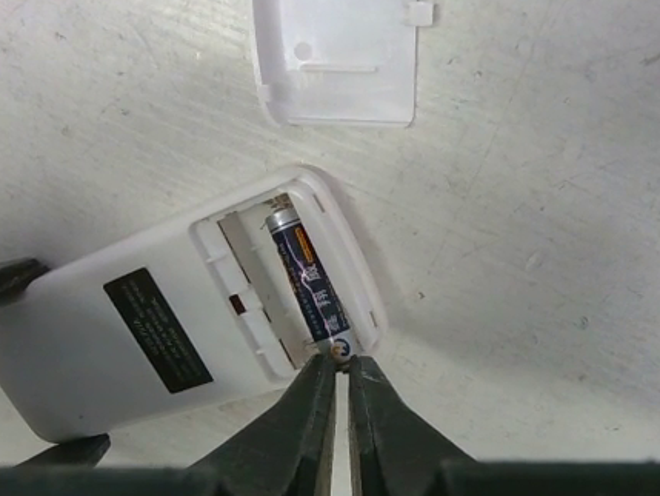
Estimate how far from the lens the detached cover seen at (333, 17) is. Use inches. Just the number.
5.5

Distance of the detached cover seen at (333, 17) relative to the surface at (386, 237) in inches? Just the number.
2.1

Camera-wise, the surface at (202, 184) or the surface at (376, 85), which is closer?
surface at (376, 85)

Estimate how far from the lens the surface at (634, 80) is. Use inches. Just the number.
5.0

